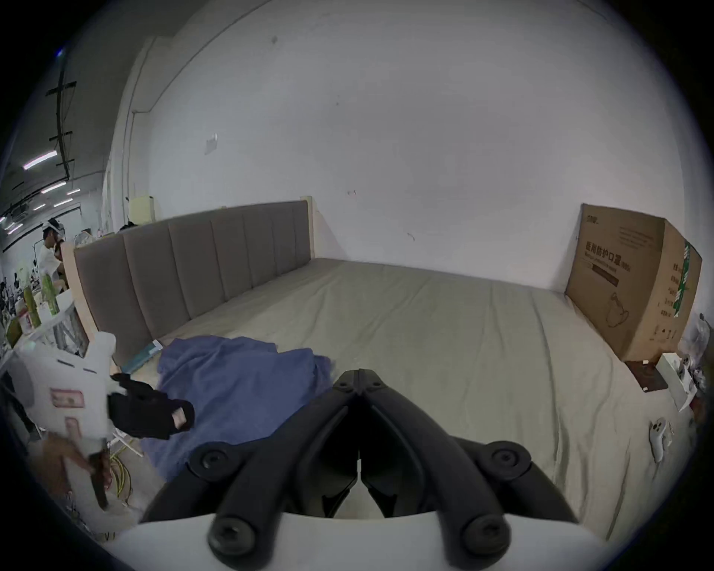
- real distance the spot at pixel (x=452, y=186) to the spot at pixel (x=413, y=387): 90 cm
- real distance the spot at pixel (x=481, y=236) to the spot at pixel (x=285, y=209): 97 cm
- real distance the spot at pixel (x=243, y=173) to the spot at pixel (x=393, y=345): 155 cm
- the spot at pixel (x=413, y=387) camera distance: 37 cm
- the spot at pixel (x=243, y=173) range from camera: 127 cm
